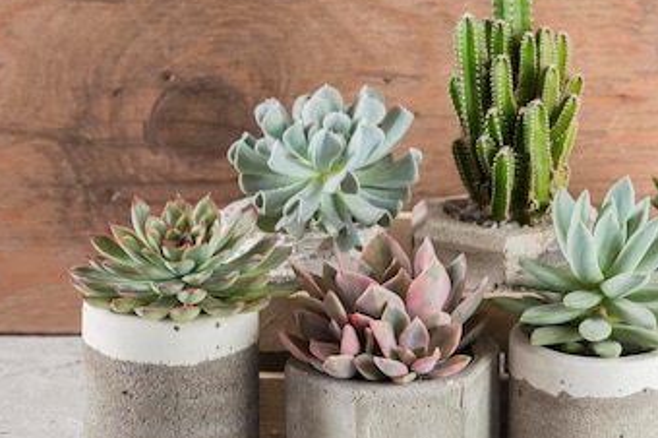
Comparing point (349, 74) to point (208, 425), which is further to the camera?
point (349, 74)

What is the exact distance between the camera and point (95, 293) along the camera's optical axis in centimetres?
88

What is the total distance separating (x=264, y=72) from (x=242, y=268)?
32cm

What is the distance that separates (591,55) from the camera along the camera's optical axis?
1163 mm

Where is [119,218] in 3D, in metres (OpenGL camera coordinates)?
(-0.17, 0.00, -1.21)

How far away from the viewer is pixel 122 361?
0.87 meters

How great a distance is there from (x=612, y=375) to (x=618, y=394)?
0.01 metres

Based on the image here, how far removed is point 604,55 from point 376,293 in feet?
1.33

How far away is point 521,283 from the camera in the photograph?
0.89m

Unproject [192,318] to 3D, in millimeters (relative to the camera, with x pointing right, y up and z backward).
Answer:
(-79, -57, -855)

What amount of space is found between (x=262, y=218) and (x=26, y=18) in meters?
0.33

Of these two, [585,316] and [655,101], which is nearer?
[585,316]

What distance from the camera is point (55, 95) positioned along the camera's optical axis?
1.18 metres

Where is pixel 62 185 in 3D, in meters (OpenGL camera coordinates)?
(-0.22, 0.03, -1.20)

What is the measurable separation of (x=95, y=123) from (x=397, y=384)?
0.44m

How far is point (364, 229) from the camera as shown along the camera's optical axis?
0.97 metres

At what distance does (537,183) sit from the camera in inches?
38.1

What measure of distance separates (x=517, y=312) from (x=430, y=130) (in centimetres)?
32

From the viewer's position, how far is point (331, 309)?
0.86 m

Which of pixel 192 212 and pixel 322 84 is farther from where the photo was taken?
pixel 322 84

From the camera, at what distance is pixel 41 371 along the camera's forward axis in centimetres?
114
